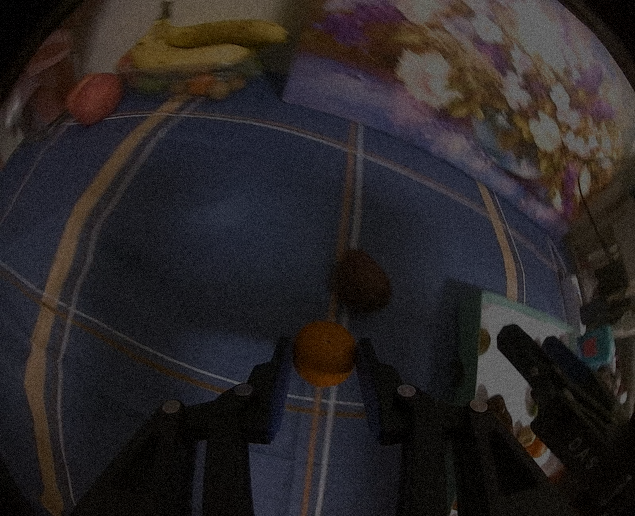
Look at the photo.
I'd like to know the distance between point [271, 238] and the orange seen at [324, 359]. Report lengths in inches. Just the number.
3.6
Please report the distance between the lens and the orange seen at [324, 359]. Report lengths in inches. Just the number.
4.6
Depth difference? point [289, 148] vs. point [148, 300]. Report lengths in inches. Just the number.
2.9
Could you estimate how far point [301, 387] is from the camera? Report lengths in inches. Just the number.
5.5
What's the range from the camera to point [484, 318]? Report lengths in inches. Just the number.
7.7
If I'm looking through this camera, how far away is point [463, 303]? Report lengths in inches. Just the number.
7.4
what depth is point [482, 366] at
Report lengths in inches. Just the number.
7.0
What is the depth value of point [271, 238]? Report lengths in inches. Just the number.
6.6
